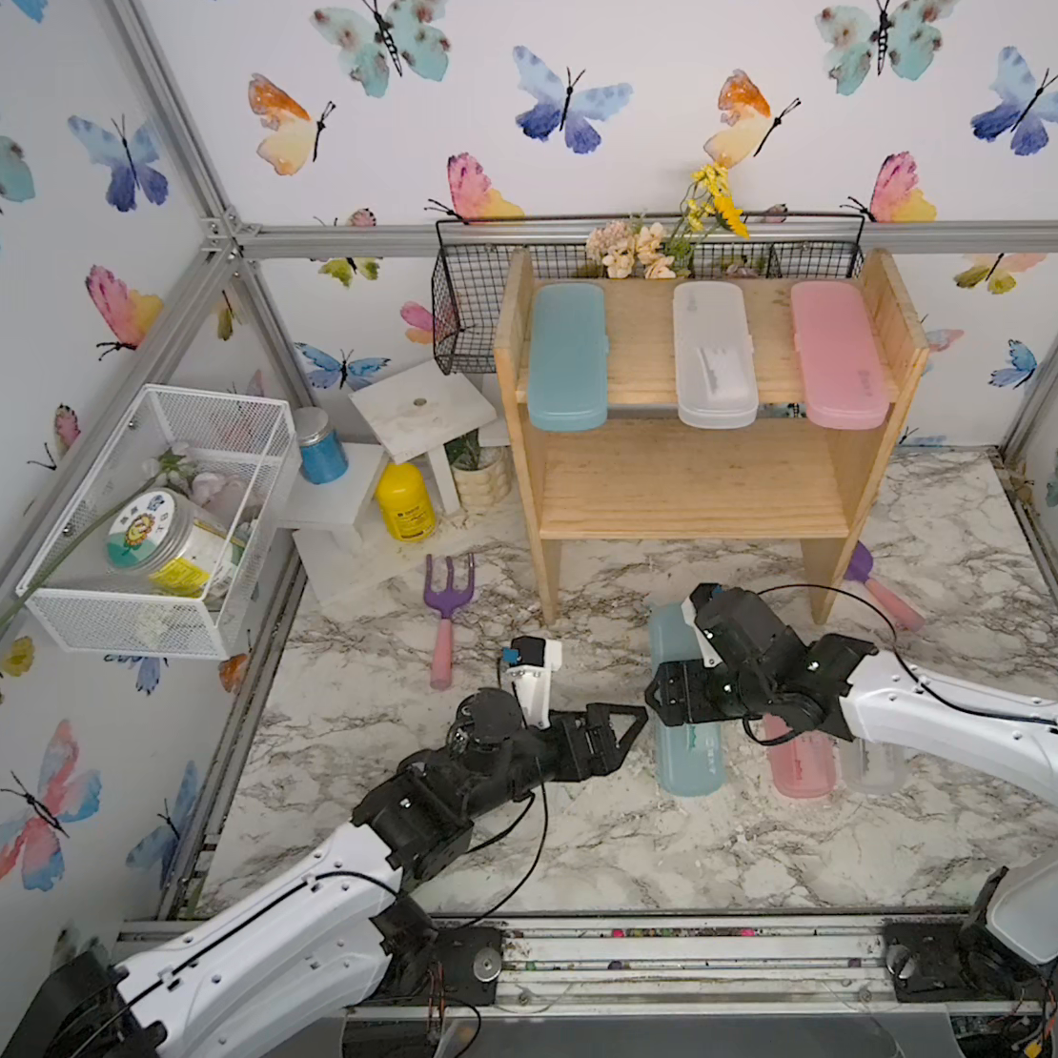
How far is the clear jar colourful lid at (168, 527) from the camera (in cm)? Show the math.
True span ≈ 7.0 cm
Endpoints: (167, 564), (169, 490)
Span in the image = sqrt((169 - 167)^2 + (564 - 490)^2) = 74 px
Focal length ≈ 720 px
Distance from the camera = focal length * true span / span in the image = 720 * 7.0 / 74 = 68.1 cm
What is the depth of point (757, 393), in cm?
67.0
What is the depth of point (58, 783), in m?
0.706
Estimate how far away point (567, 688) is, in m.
0.959
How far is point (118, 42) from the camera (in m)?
0.766
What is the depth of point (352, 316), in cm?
106.1
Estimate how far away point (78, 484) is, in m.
0.653
